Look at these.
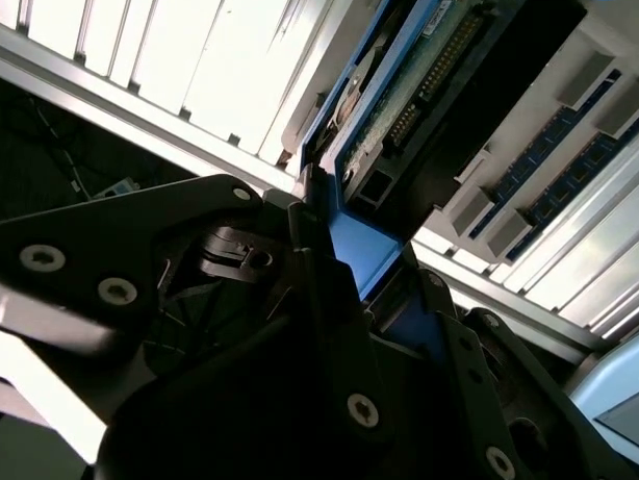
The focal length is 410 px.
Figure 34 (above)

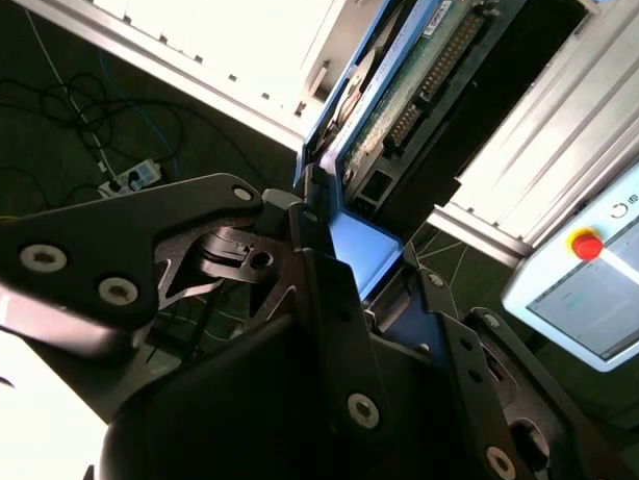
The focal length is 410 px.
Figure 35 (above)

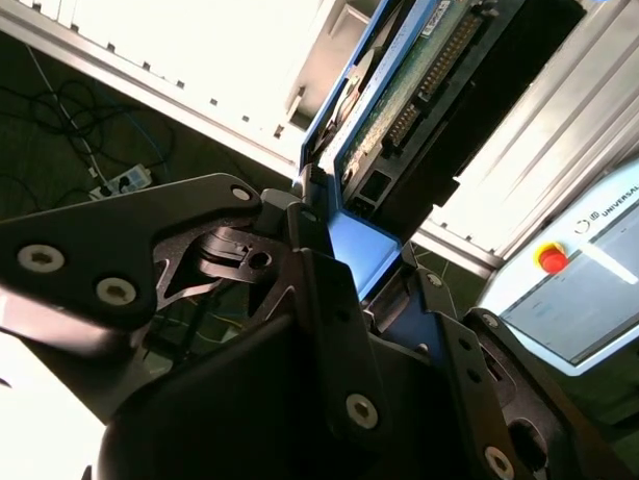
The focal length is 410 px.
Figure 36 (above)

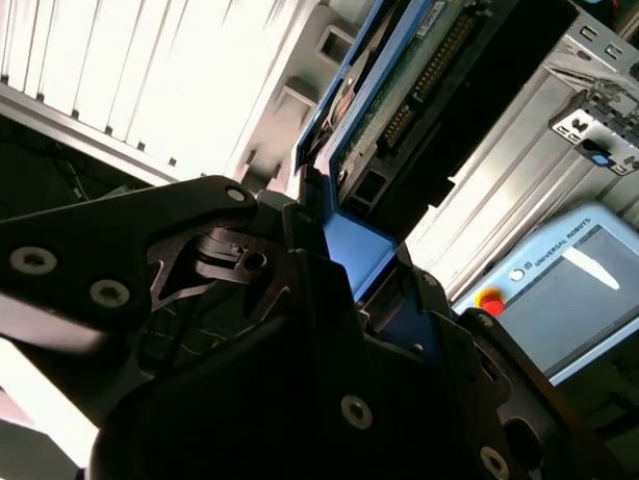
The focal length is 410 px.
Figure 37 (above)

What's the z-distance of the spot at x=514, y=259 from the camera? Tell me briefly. 20.1 in or so.
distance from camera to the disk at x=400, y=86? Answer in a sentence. I'd estimate 5.1 in.
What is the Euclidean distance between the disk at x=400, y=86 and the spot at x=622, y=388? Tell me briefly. Looks like 89.1 in.
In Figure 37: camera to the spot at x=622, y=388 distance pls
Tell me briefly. Somewhere near 71.8 in.
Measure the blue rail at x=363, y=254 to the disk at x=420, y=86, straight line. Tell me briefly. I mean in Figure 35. Looks like 2.1 in.
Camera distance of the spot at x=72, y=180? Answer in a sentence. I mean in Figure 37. Its depth is about 54.2 in.
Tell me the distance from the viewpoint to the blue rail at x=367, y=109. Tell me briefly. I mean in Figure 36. Approximately 6.1 in.
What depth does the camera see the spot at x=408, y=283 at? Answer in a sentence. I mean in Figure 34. It's about 5.0 in away.
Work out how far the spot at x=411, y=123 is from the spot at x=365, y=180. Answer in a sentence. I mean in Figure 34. My estimate is 0.8 in.
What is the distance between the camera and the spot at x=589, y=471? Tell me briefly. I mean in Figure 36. Maybe 3.3 in.
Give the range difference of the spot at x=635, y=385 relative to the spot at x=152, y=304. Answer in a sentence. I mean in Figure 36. That's about 68.5 in.
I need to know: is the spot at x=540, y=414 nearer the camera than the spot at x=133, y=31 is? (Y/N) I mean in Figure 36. Y
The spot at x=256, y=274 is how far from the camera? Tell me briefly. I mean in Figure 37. 4.5 in or so.
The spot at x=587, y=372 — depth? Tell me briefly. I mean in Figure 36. Depth: 70.6 in.
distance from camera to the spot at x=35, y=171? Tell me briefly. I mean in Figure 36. 54.2 in, roughly.
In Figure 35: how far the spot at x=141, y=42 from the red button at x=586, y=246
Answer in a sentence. It comes to 20.9 in.
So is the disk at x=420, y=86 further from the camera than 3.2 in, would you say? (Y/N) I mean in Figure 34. Y
